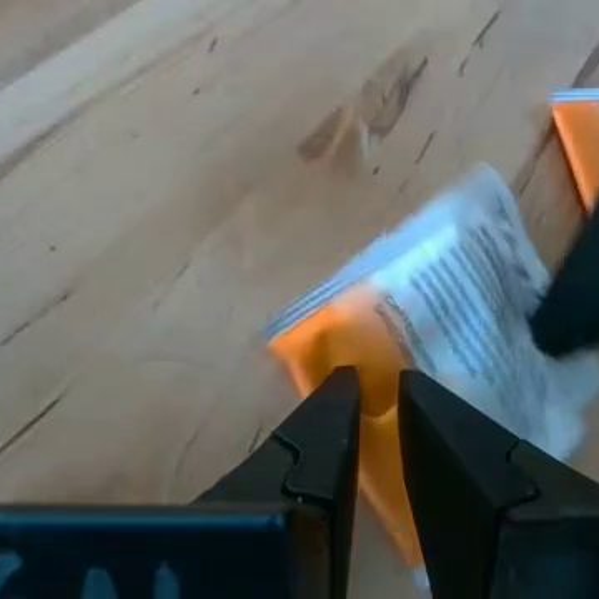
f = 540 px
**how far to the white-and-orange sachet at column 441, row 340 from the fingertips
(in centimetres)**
Close to 1.8 cm.

